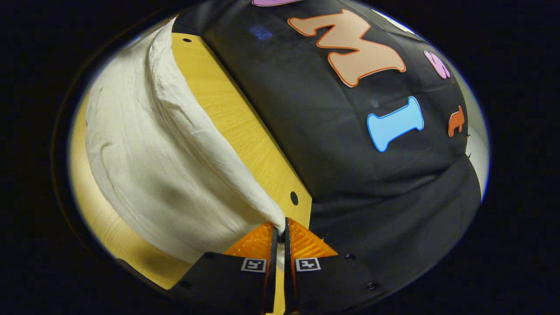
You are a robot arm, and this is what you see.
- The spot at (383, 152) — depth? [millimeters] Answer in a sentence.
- The distance between the lens and the spot at (383, 152) is 518 mm.
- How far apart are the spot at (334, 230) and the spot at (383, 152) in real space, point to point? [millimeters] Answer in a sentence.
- Between the spot at (334, 230) and the spot at (383, 152), the distance is 499 mm.
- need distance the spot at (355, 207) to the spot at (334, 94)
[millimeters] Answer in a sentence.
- The distance from the spot at (355, 207) to the spot at (334, 94) is 604 mm.
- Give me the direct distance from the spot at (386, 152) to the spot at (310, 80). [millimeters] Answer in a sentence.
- Taking depth into account, the spot at (386, 152) and the spot at (310, 80) are 479 mm apart.
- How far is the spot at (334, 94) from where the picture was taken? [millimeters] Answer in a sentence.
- The distance between the camera and the spot at (334, 94) comes out to 431 mm.
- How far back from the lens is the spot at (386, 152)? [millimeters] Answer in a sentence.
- The range from the camera to the spot at (386, 152) is 513 mm.
